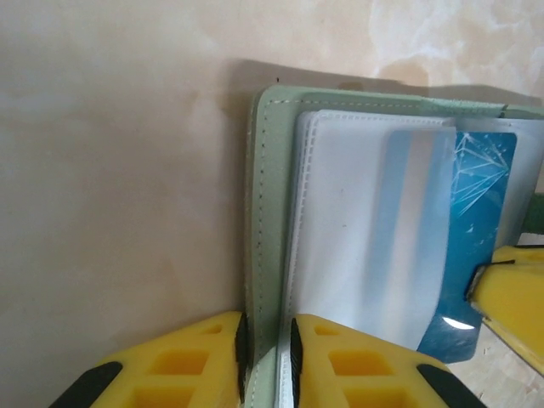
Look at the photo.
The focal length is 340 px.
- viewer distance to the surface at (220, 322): 0.082 meters
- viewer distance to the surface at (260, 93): 0.079 meters
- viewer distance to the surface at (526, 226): 0.161 meters
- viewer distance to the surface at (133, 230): 0.072 meters
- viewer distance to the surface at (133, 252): 0.073 meters
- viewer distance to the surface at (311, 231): 0.093 meters
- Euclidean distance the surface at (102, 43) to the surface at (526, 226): 0.190 meters
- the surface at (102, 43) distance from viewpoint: 0.061 meters
